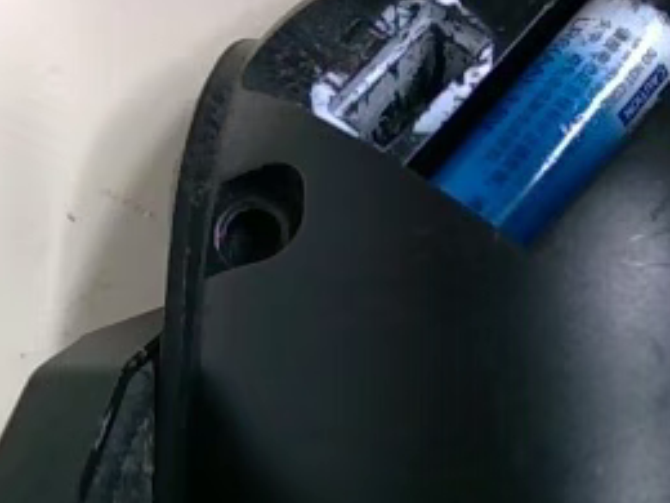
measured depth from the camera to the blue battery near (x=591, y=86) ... 8.7 centimeters
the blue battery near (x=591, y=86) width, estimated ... 1.0 centimeters
